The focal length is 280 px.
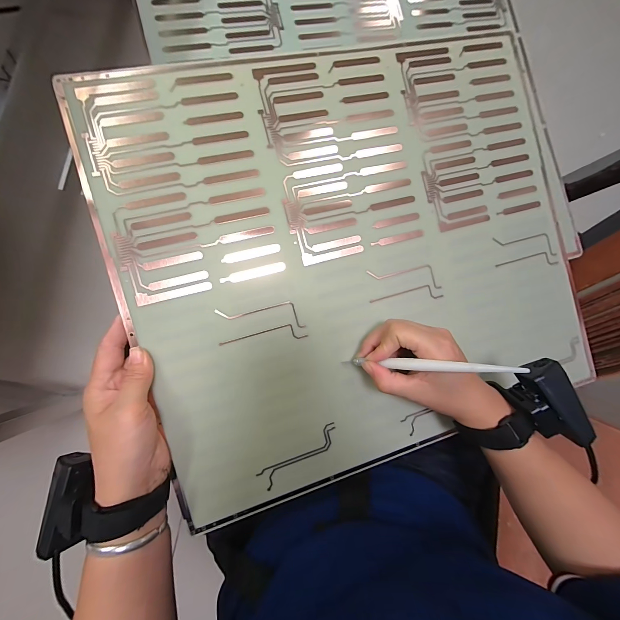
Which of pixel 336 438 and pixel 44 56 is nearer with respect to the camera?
pixel 336 438

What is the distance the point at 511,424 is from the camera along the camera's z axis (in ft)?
0.812

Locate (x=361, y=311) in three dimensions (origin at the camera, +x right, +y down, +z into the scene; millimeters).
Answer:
(55, 2, 295)

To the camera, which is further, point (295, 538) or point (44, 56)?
point (44, 56)

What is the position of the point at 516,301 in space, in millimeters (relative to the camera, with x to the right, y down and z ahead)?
(248, -10, 336)

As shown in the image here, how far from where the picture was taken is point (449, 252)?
1.020 ft

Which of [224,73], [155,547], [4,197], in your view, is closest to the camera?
[155,547]

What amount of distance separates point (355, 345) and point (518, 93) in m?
0.354

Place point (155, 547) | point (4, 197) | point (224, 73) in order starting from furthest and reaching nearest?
point (4, 197) → point (224, 73) → point (155, 547)

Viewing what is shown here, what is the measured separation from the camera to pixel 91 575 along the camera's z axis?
21.4 cm

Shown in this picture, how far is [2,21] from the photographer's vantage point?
24.00 inches

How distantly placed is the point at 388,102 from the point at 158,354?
1.142ft

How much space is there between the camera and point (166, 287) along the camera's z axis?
26.1cm

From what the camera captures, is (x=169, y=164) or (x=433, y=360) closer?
(x=433, y=360)

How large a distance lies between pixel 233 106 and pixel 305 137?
0.241 ft

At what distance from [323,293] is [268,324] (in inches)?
2.50

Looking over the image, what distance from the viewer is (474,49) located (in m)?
0.316

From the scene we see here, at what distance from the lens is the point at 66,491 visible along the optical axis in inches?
8.90

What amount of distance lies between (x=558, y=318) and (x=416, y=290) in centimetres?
19.4

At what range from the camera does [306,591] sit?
0.227 meters

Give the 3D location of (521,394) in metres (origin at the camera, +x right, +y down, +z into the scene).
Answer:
(0.192, 0.077, 0.254)

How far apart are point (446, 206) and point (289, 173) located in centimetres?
17.6

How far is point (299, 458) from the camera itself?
28.2 centimetres
